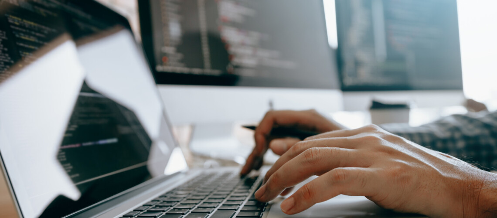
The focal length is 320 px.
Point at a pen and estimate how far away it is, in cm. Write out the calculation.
Pixel: (287, 132)
Edge pixels: (242, 125), (319, 133)
Size in pixels = sqrt((319 - 242)^2 + (133 - 125)^2) = 77 px
True size ≈ 8.5 cm
Depth = focal length * true size / size in pixels = 320 * 8.5 / 77 = 35.3 cm
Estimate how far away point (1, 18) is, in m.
0.21
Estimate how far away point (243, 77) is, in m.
0.46
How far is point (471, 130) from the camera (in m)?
0.44
